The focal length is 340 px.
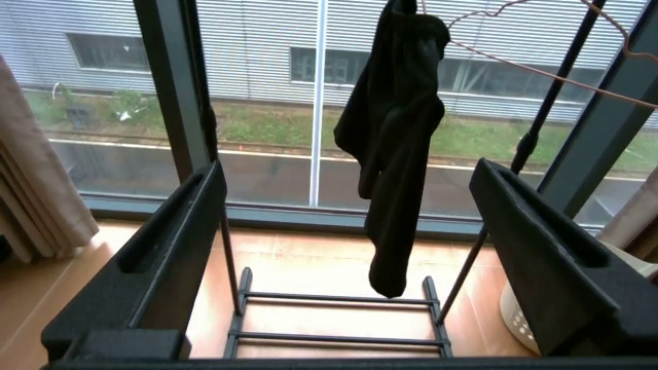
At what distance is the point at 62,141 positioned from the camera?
4.369 feet

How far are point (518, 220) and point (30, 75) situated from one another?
155.2 cm

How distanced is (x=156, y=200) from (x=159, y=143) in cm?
30.9

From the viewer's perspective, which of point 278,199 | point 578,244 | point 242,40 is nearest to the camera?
point 578,244

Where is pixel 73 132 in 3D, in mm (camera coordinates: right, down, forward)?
(-980, -209, 1302)

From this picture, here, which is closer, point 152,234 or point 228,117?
point 152,234

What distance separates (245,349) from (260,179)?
65.2 centimetres

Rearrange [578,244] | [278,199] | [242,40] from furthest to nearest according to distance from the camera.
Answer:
[278,199] → [242,40] → [578,244]

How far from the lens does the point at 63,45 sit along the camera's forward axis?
1.089 meters

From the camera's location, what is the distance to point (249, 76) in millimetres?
1129

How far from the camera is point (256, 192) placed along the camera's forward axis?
146.2 centimetres

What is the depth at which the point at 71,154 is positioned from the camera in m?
1.377

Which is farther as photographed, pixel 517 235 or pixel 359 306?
pixel 359 306

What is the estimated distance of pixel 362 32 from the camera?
3.392 ft

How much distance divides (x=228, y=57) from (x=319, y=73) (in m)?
0.298

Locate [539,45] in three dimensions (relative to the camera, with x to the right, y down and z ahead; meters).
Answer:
(0.674, -0.440, 1.046)

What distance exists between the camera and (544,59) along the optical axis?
3.527 feet

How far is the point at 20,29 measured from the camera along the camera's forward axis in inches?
41.85

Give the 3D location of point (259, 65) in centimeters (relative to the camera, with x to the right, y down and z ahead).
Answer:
(-21.5, -39.6, 110.4)

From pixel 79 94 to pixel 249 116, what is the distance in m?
0.610

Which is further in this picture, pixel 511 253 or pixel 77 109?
pixel 77 109

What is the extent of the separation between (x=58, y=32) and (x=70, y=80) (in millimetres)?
165

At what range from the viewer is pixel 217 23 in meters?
1.024
